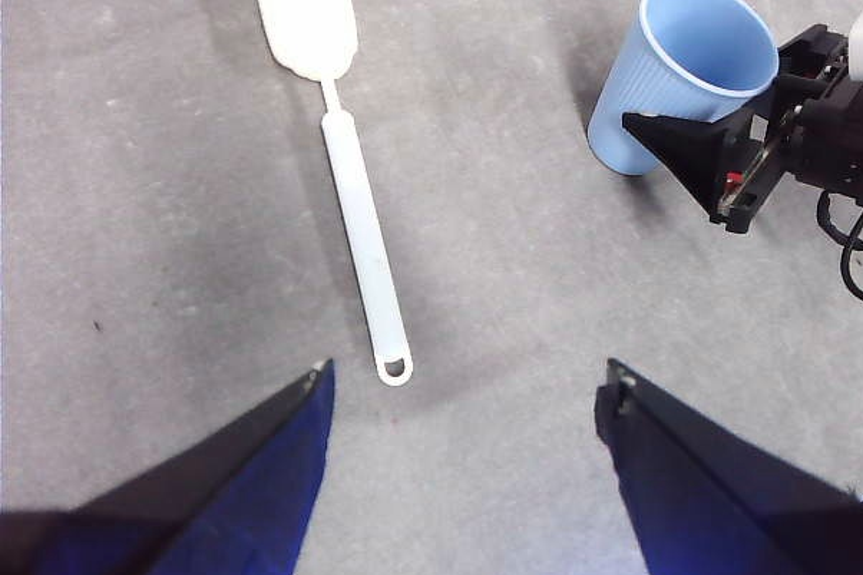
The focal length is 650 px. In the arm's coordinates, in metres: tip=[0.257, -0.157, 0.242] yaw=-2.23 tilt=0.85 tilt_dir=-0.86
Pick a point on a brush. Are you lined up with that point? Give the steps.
Brush: at (357, 221)
Spot straight below the gripper: (370, 520)
Offset right in the picture: about -0.019 m
Offset up in the picture: about 0.154 m
Picture right, in the arm's axes = (cos(yaw), sin(yaw)) = (cos(-2.23), sin(-2.23)) = (-0.612, -0.790)
Picture up, in the arm's axes = (-sin(yaw), cos(yaw)) = (0.790, -0.612)
Move = offset right * picture right + offset up * picture up = -0.019 * (-0.612, -0.790) + 0.154 * (0.790, -0.612) = (0.133, -0.079) m
New position = tip + move = (0.257, -0.157) + (0.133, -0.079) = (0.390, -0.236) m
Distance to move = sqrt(0.133^2 + (-0.079)^2) = 0.155 m
Lined up (within 0.02 m)? 0.155 >= 0.02, so no
